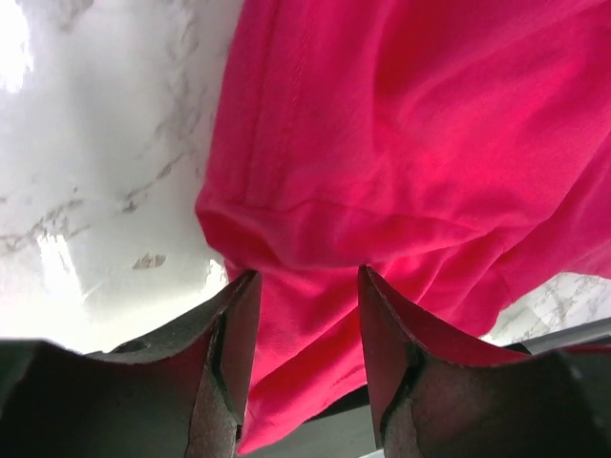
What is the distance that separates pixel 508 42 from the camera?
0.373ft

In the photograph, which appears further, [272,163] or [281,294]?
[281,294]

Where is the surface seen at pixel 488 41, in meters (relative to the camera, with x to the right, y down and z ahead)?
(0.052, -0.056, 0.109)

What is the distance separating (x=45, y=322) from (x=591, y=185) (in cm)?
24.5

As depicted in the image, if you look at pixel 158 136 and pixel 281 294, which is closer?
pixel 158 136

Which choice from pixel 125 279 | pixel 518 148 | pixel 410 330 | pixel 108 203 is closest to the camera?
pixel 410 330

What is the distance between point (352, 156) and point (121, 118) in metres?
0.067

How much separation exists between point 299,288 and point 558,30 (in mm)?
127

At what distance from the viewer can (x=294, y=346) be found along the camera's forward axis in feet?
0.547

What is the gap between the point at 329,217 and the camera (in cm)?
13.4

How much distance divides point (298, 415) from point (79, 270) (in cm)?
13.0

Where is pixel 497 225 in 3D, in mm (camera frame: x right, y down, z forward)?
(86, -2, 172)

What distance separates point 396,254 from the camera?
15.3 cm

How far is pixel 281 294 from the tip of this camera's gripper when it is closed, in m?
0.014

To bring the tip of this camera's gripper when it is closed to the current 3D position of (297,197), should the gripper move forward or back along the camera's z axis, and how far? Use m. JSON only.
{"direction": "back", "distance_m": 0.025}

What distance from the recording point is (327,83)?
10.6cm

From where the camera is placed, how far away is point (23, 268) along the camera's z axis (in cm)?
11.2

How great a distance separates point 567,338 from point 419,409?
433 millimetres

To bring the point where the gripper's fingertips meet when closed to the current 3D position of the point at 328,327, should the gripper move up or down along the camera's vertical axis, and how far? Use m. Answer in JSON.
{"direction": "down", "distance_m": 0.024}

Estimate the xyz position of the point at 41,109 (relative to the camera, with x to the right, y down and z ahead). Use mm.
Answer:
(-64, -29, 88)

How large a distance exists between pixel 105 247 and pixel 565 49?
166mm

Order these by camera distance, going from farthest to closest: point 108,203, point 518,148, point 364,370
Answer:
1. point 364,370
2. point 518,148
3. point 108,203

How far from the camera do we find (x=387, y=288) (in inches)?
4.77

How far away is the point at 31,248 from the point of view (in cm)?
10.9

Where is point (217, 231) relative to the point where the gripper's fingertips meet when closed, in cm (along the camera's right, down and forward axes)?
(-3.0, -1.8, -2.2)

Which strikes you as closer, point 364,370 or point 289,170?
point 289,170

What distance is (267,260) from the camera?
0.138 metres
